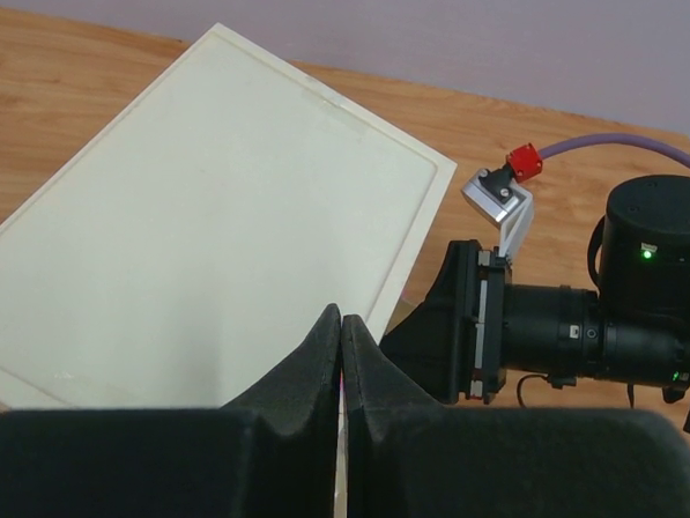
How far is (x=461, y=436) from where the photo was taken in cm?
3.3

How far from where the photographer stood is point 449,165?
0.302 m

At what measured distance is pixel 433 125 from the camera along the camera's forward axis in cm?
66.6

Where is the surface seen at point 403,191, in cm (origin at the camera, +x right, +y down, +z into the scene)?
(3.4, -3.9, 28.5)

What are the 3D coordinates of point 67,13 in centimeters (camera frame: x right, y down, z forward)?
(-31.3, -27.7, 55.6)

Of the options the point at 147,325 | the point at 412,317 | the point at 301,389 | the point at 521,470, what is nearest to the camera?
the point at 521,470

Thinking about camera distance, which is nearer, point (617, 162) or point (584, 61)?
point (584, 61)

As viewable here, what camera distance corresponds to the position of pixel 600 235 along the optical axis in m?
0.278

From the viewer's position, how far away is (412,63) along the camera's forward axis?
25.98 inches

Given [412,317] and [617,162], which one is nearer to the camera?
[412,317]

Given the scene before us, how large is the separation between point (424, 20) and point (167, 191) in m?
0.480

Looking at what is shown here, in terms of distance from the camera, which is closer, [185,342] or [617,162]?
[185,342]

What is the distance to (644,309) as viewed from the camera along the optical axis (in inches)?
10.43

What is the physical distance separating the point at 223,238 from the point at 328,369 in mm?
156

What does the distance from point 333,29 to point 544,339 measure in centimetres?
47.0

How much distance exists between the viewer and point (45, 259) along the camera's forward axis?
8.29 inches

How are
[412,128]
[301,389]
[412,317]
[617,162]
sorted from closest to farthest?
[301,389]
[412,317]
[412,128]
[617,162]

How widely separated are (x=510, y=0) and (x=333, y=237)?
0.489 m

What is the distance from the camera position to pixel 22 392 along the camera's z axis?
0.612 feet

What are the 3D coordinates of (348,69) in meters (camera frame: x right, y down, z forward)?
(0.005, -0.251, 0.662)

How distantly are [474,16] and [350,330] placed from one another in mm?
595

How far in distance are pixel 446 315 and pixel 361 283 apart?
8.3 centimetres

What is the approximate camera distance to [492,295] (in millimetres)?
301
